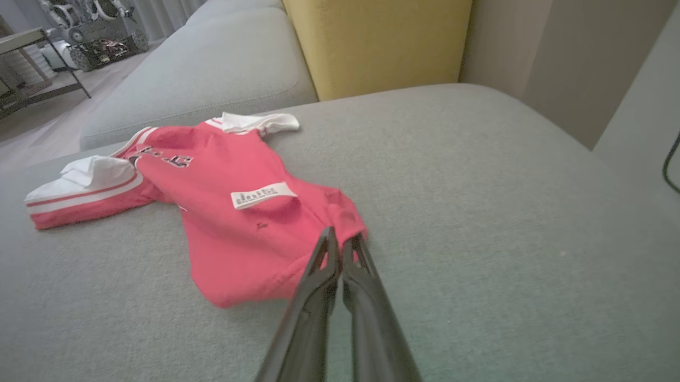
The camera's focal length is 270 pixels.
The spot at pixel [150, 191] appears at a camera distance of 28.4 centimeters.
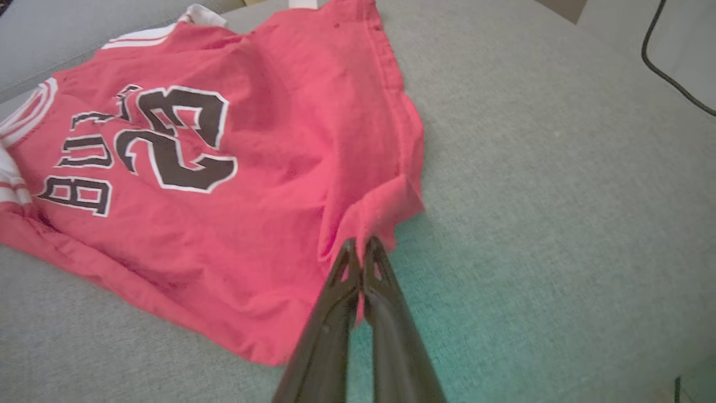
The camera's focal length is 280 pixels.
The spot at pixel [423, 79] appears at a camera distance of 21.3 centimeters.
